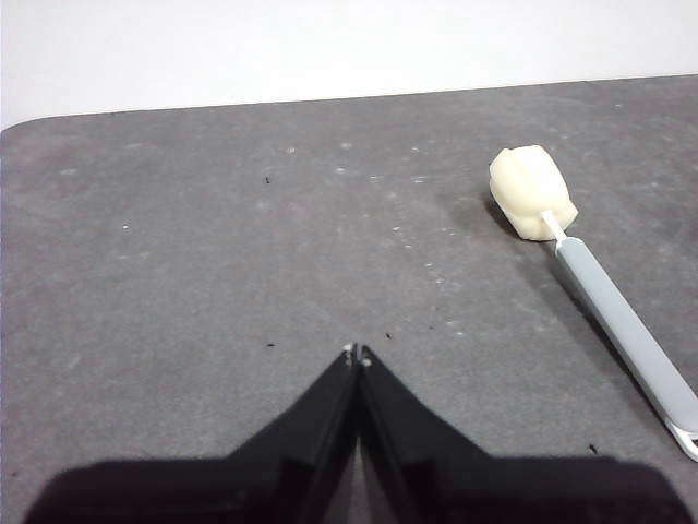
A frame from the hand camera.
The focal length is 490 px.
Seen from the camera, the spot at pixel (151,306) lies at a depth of 33.4 cm.
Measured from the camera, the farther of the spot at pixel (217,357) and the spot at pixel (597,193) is the spot at pixel (597,193).
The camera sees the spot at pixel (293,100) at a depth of 73.3 cm.
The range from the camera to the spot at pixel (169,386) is 27.4 cm.
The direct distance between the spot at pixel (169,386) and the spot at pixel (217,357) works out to 3.1 cm.
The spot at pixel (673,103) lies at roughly 68.3 cm from the camera.
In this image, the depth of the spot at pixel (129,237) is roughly 41.0 cm.
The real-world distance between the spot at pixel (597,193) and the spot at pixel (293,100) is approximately 45.0 cm.
